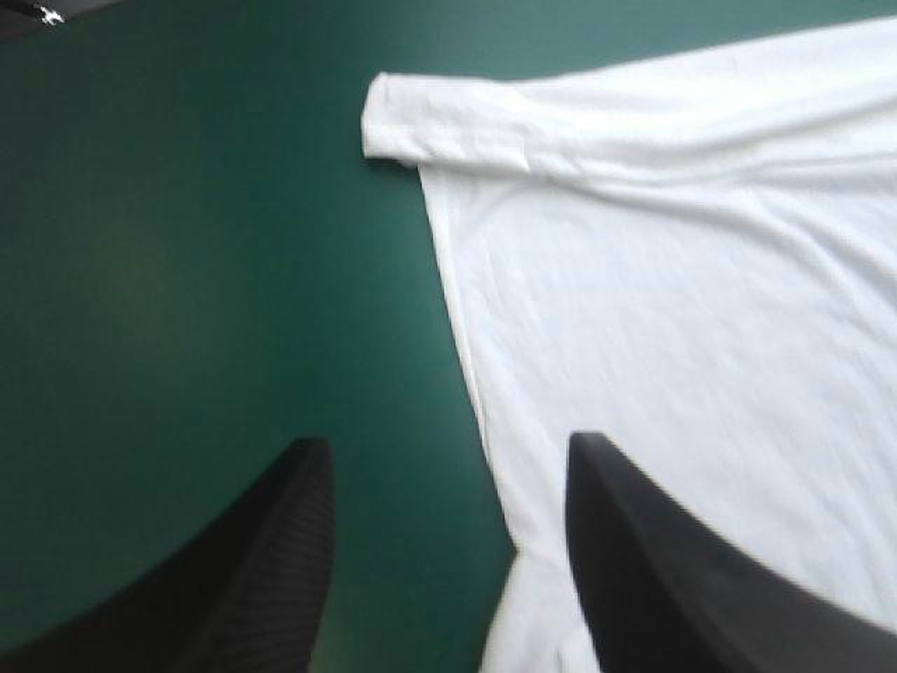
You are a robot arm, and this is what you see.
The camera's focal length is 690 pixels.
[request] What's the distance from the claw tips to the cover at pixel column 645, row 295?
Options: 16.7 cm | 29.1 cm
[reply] 29.1 cm
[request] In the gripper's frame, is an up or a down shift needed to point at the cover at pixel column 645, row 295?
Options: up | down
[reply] down
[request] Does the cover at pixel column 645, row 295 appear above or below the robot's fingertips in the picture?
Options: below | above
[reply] above
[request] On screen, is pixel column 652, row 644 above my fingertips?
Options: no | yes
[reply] no
